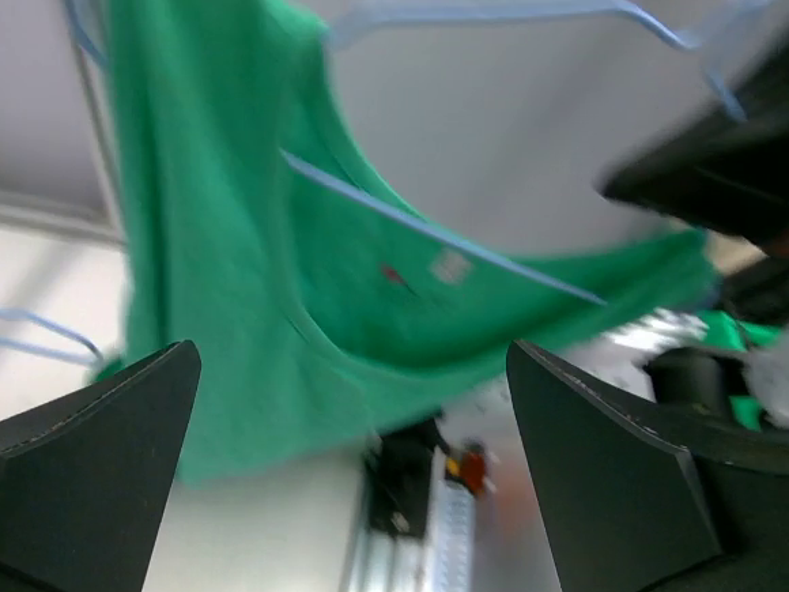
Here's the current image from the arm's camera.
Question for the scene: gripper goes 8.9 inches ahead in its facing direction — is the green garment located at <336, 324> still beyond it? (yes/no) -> No.
